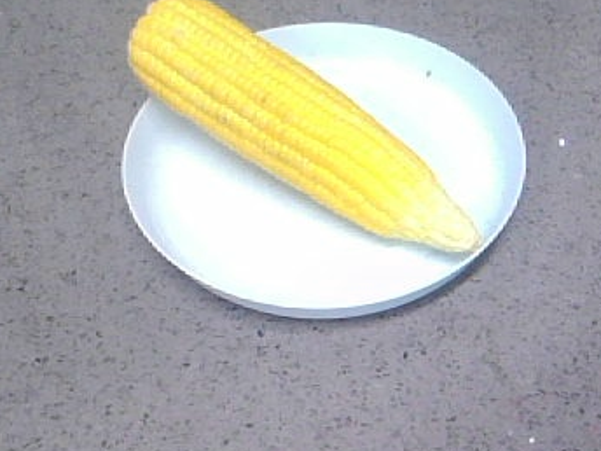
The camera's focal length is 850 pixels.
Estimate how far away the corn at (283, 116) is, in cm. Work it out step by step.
Actual size ≈ 17.9 cm
Endpoints: (139, 19), (476, 247)
Apparent size = √((476 − 139)² + (247 − 19)²) = 407 px
Depth = focal length × actual size / apparent size = 850 × 17.9 / 407 = 37.4 cm
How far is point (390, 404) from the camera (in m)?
0.341
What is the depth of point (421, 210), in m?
0.361
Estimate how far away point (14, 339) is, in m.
0.359
